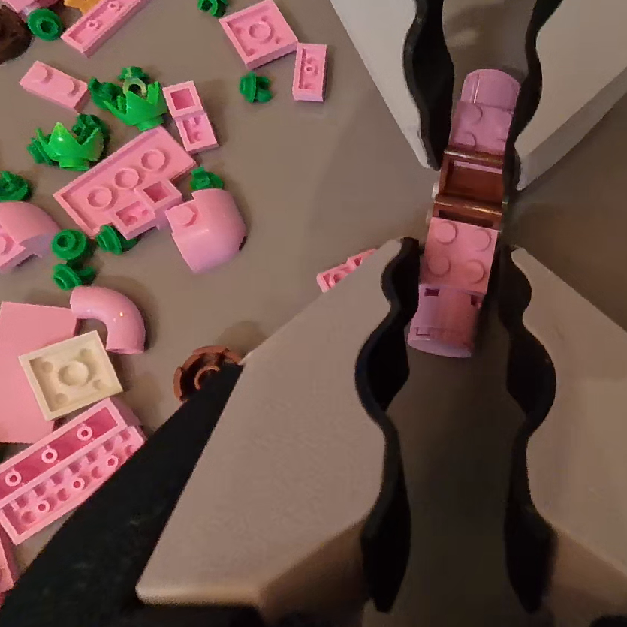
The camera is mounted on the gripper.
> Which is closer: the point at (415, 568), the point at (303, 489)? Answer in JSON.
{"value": "point at (303, 489)"}
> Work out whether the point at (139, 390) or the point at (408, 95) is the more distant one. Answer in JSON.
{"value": "point at (139, 390)"}
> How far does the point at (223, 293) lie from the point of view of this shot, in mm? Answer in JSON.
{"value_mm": 164}
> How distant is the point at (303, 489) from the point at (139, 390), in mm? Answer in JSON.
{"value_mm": 92}
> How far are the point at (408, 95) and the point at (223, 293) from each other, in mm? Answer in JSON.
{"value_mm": 73}
